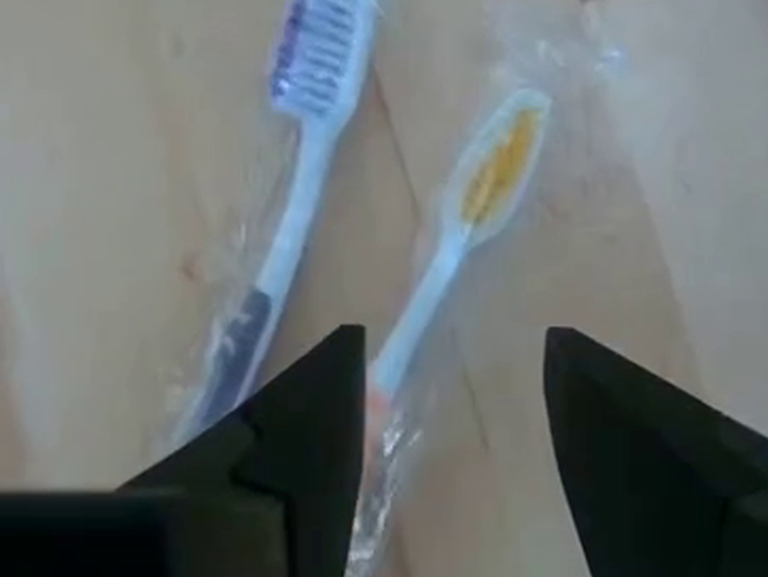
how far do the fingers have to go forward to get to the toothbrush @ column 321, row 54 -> 5.0 cm more.
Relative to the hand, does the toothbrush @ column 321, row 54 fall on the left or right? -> Left for the toothbrush @ column 321, row 54.
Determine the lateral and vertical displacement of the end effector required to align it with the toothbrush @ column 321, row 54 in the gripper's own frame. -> It's 2.5 cm to the left and 4.1 cm up.
